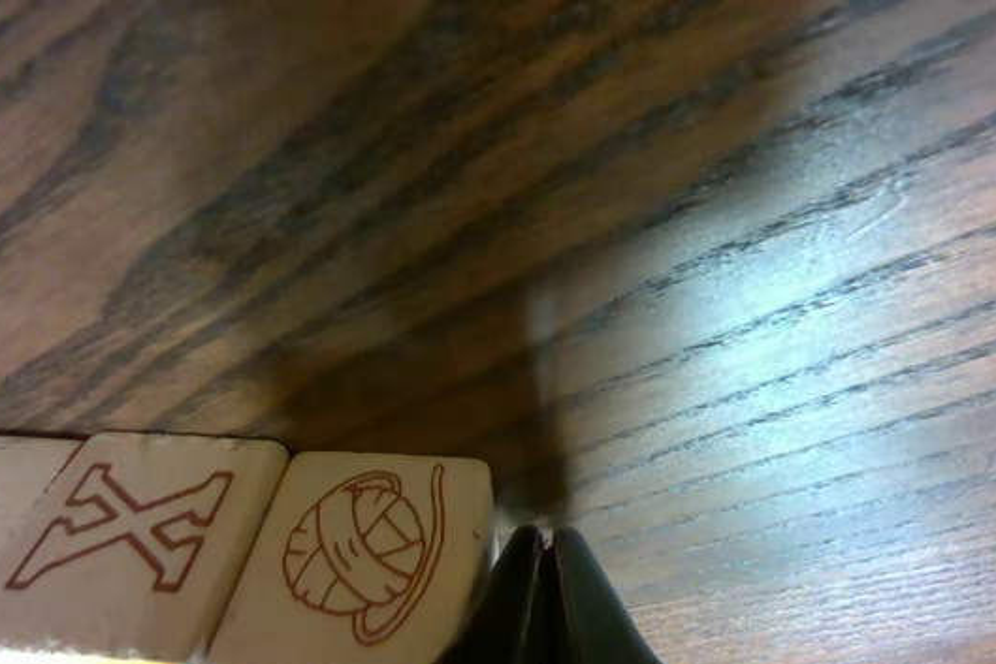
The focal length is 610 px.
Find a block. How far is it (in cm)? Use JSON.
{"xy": [369, 555], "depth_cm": 7.8}
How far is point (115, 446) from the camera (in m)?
0.087
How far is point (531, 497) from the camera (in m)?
0.094
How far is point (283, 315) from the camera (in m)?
0.071
